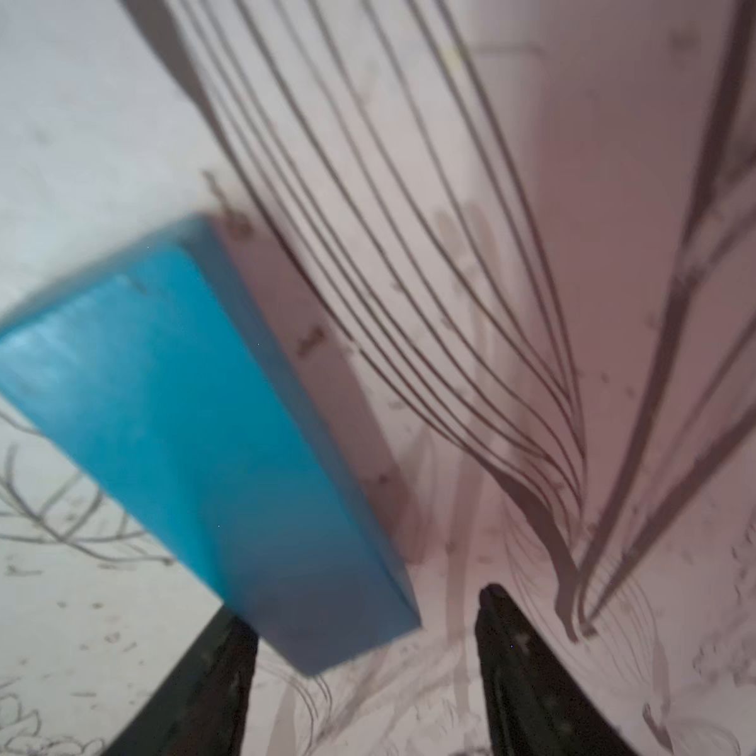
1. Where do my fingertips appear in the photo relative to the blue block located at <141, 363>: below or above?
Below.
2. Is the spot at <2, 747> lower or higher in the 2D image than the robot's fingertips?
Lower.
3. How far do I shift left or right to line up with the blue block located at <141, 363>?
Left: 2.9 centimeters.
